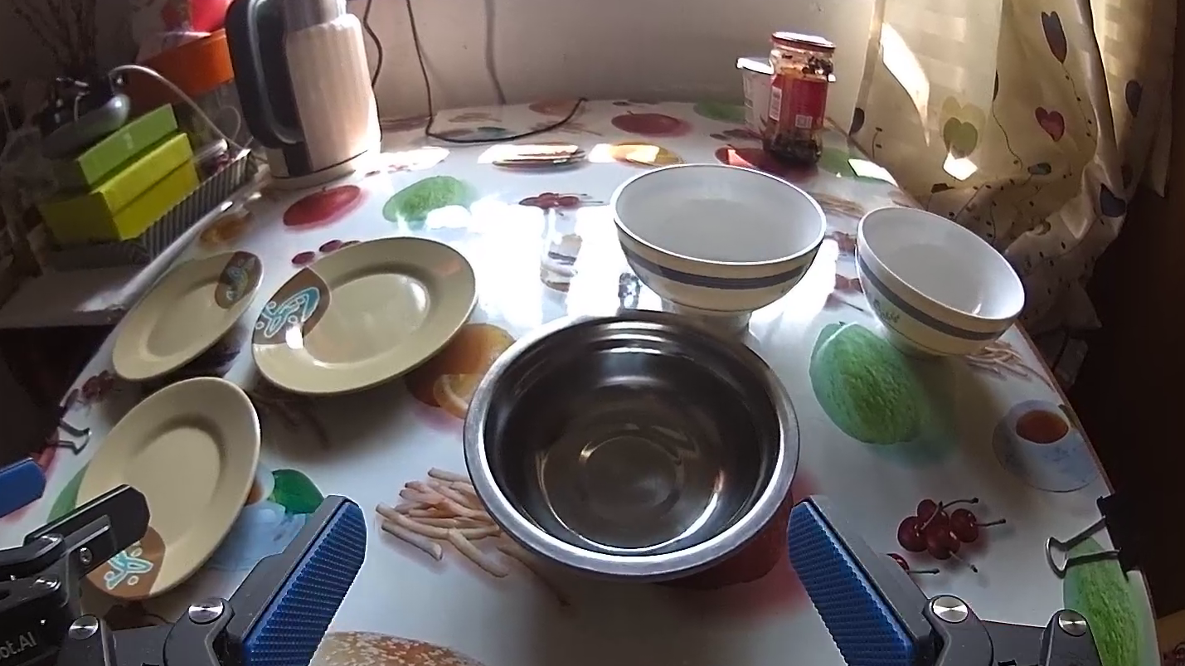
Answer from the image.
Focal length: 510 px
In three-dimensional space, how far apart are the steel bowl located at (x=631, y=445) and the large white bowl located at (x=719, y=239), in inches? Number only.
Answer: 5.0
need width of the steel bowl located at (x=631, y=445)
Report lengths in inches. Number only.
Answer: 5.0
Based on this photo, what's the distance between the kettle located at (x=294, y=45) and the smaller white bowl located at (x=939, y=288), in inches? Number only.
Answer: 23.4
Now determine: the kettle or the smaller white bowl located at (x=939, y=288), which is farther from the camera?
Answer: kettle
